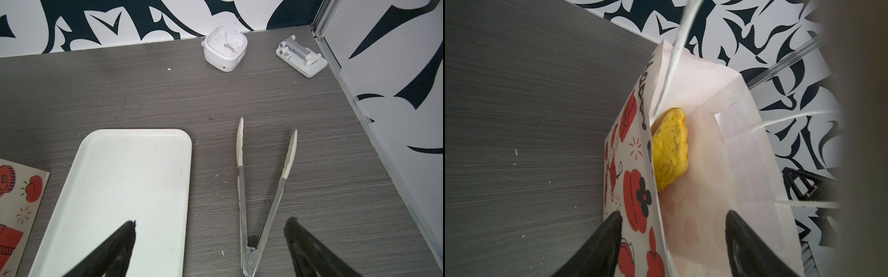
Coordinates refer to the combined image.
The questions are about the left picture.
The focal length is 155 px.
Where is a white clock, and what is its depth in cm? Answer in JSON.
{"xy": [225, 48], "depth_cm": 35.8}
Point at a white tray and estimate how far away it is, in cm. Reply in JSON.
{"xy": [124, 179], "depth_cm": 28.1}
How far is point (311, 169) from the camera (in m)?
0.274
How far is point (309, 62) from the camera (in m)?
0.347
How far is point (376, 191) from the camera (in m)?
0.254
